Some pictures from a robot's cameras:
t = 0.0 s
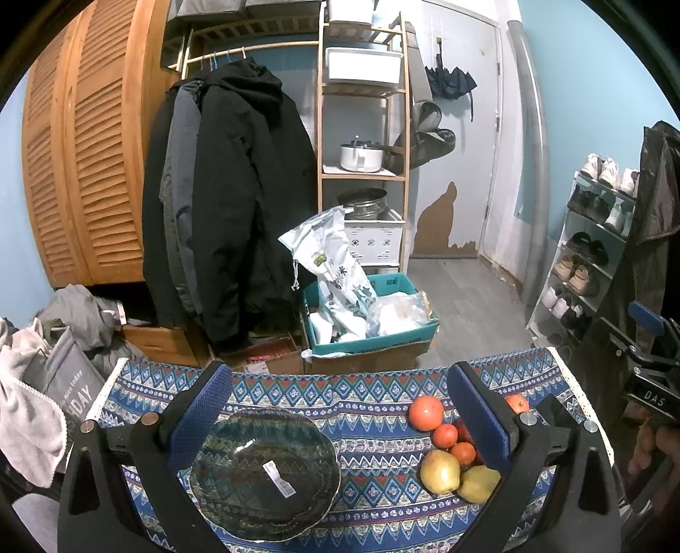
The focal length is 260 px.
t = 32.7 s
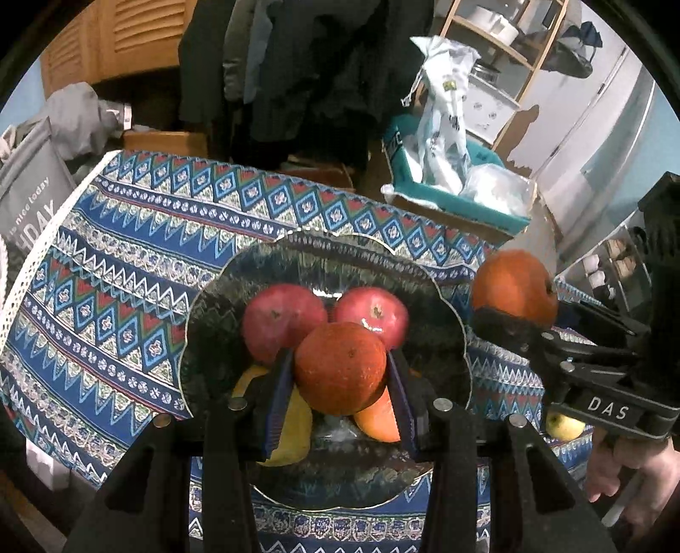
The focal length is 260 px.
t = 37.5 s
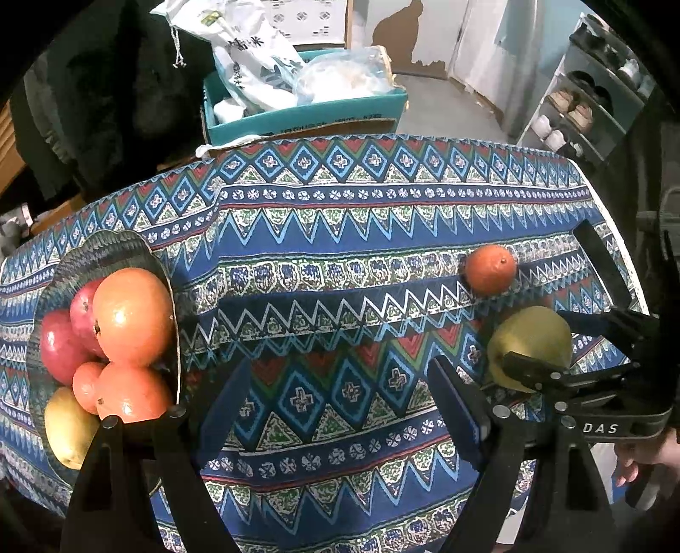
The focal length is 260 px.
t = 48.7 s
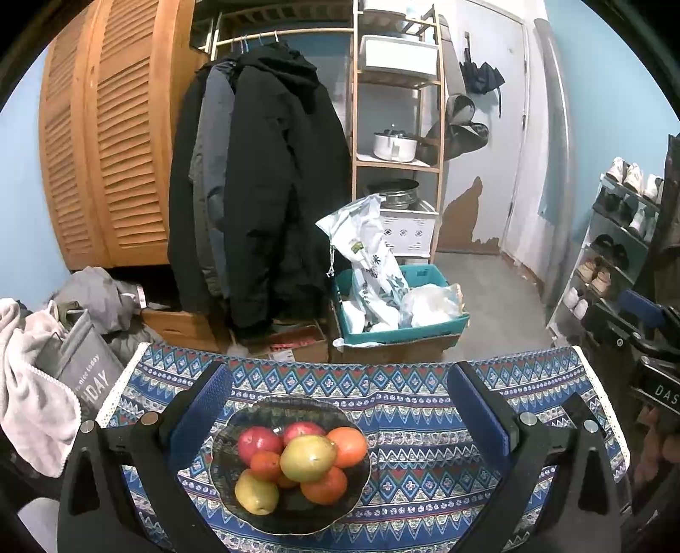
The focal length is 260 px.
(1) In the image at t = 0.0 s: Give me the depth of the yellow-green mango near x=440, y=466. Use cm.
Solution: Approx. 30.4 cm
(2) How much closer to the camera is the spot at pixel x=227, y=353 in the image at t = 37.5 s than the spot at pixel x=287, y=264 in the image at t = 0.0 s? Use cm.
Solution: 53.1 cm
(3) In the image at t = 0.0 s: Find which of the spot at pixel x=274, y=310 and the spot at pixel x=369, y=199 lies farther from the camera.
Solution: The spot at pixel x=369, y=199
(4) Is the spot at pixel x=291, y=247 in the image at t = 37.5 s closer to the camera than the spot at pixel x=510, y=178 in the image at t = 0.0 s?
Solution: Yes
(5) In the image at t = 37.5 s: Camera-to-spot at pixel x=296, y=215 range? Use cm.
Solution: Approx. 20.9 cm
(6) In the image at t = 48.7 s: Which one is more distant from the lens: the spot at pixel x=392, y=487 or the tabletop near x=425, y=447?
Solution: The tabletop near x=425, y=447
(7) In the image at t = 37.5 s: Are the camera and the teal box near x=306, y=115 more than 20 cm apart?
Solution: Yes
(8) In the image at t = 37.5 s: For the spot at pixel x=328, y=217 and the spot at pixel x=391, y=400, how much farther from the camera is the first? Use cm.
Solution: Approx. 5.2 cm
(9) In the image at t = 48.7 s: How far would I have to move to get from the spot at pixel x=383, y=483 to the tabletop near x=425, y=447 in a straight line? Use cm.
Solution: Approx. 9.9 cm
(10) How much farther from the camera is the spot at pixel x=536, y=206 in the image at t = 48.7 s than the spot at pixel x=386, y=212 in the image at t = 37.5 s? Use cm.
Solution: 112.1 cm
